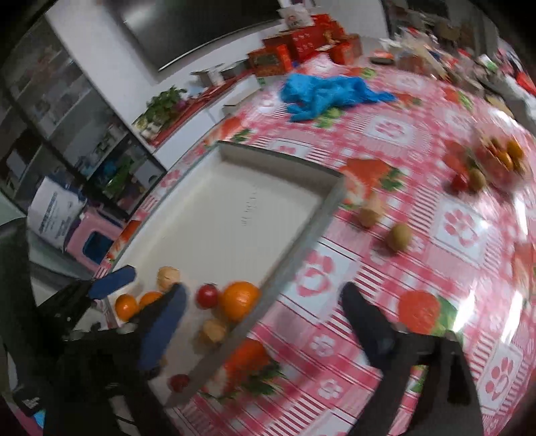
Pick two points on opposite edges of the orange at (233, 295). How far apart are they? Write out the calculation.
Physical size: about 2.7 cm
Edge pixels: (225, 288), (250, 310)
Apparent size = sqrt((250 - 225)^2 + (310 - 288)^2) = 33 px
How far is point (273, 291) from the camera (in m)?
0.163
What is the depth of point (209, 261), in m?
0.226
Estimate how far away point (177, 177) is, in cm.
30.2
